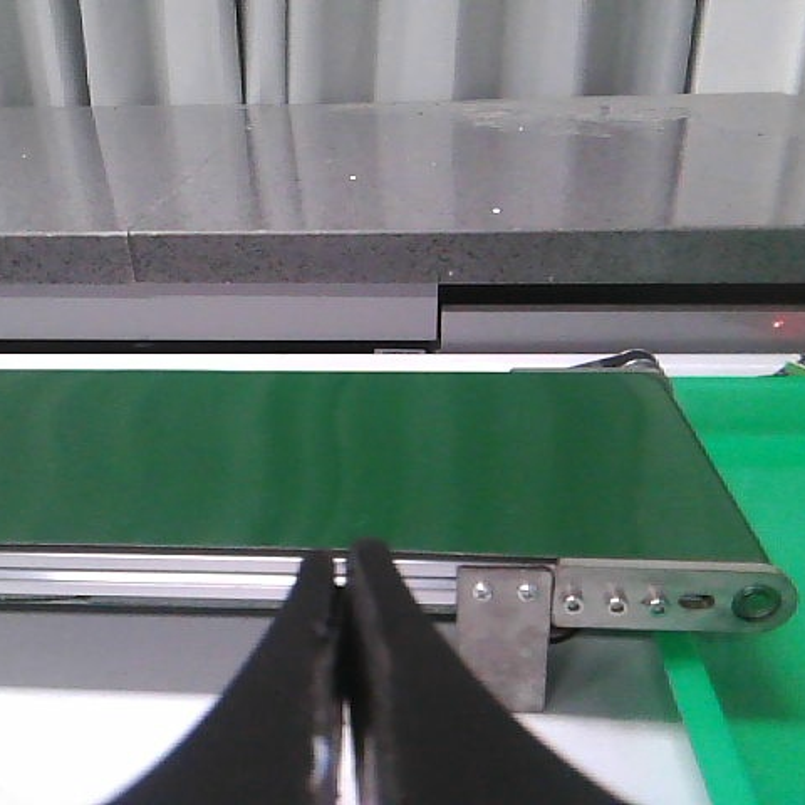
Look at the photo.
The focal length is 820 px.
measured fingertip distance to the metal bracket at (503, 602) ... 19.5 centimeters.
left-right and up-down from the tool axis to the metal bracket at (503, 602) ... Right: 5.6 centimeters and down: 10.7 centimeters.
